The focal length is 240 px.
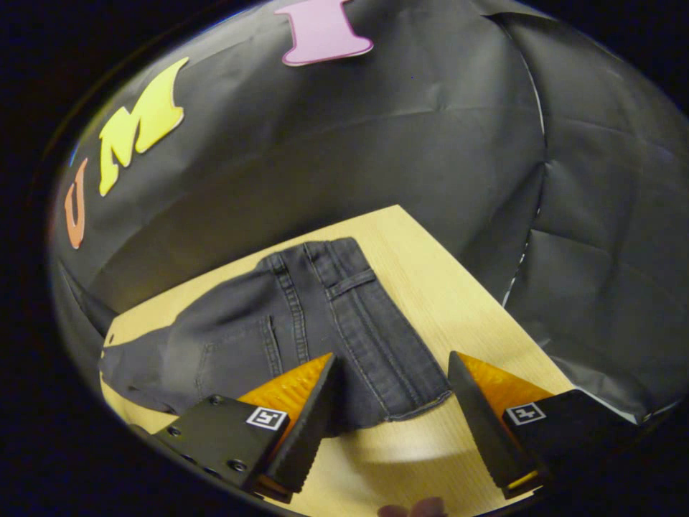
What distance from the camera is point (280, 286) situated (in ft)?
0.74

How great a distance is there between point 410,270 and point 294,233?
0.30m

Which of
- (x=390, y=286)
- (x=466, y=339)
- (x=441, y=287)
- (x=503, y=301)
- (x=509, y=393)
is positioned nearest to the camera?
(x=509, y=393)

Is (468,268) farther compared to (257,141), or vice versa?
(468,268)

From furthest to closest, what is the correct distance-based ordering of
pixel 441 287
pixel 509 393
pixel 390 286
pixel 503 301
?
pixel 503 301 → pixel 390 286 → pixel 441 287 → pixel 509 393

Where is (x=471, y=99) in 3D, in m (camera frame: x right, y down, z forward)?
(0.231, -0.375, 0.305)

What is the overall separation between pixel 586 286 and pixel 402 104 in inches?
27.82

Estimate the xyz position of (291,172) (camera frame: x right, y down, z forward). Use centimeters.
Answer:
(-10.5, -18.0, 39.8)

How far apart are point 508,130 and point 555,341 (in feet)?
2.59

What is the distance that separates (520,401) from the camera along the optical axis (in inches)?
2.26

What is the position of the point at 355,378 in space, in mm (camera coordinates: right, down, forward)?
(4, 96, 142)

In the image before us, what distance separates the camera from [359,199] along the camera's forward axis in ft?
1.48

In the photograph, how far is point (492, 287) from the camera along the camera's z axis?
0.62 metres

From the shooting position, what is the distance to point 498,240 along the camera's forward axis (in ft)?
1.61

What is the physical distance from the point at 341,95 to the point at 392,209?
0.28 metres

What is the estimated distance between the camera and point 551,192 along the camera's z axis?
375 mm

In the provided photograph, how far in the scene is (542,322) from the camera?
1.759 ft

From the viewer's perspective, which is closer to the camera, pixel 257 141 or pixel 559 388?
pixel 559 388

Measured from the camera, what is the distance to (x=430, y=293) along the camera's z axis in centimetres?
20.7

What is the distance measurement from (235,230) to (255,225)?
47 mm

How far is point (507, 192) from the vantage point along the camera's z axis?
0.40 meters

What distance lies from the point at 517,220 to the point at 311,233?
50.3cm

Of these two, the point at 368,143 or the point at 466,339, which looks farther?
the point at 368,143
